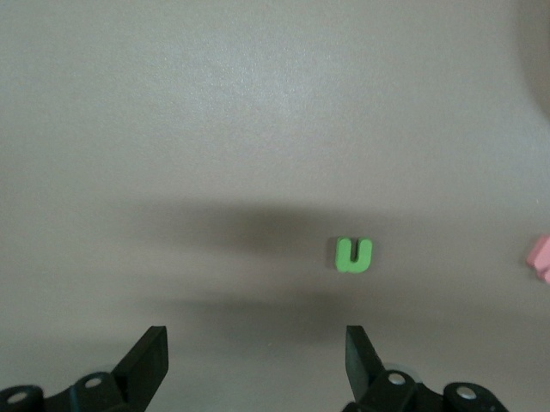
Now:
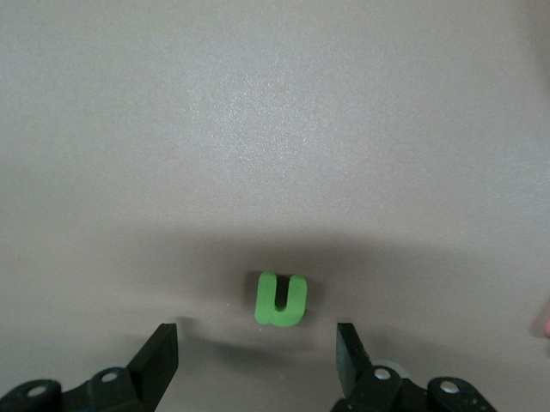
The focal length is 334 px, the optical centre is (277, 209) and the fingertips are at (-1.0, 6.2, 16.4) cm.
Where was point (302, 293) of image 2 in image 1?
[368, 249]
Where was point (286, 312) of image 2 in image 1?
[358, 263]
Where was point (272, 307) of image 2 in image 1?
[348, 260]
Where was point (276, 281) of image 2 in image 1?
[350, 242]
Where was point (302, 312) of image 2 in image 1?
[368, 262]
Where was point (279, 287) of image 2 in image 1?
[352, 246]
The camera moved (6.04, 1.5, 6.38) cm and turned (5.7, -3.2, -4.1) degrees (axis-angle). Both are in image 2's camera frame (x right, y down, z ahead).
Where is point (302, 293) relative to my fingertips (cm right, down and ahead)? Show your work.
In image 1: (368, 249)
Lens distortion: small
With the camera's turn undone = (368, 249) rotated by (-5.7, 3.2, 4.1) degrees = (386, 292)
Parallax in x = 386 − 302 = 84 px
Pixels from centre = 386 − 277 = 109 px
Depth = (focal length × move right − pixels from centre × move ahead) / parallax = (334 × 6.04 − 109 × 6.38) / 84 = (2017.36 − 695.42) / 84 = 1321.94 / 84 = 15.7 cm
Right of the camera = (x − centre x) × depth / focal length = (302 − 277) × 15.7 / 334 = 1.2 cm
Down from the camera = (y − centre y) × depth / focal length = (293 − 209) × 15.7 / 334 = 3.9 cm
From the fingertips = (right, down, depth) − fingertips = (1.2, 3.9, 15.7) − (-1.0, 6.2, 16.4) = (2.2, -2.3, -0.7) cm
Is that point where the fingertips would close? no
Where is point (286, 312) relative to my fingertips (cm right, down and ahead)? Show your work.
In image 1: (358, 263)
Lens distortion: small
With the camera's turn undone = (358, 263) rotated by (-5.7, 3.2, 4.1) degrees = (375, 305)
Parallax in x = 375 − 286 = 89 px
Pixels from centre = 375 − 277 = 98 px
Depth = (focal length × move right − pixels from centre × move ahead) / parallax = (334 × 6.04 − 98 × 6.38) / 89 = (2017.36 − 625.24) / 89 = 1392.12 / 89 = 15.6 cm
Right of the camera = (x − centre x) × depth / focal length = (286 − 277) × 15.6 / 334 = 0.4 cm
Down from the camera = (y − centre y) × depth / focal length = (312 − 209) × 15.6 / 334 = 4.8 cm
From the fingertips = (right, down, depth) − fingertips = (0.4, 4.8, 15.6) − (-1.0, 6.2, 16.4) = (1.4, -1.4, -0.8) cm
Is that point where the fingertips would close? maybe
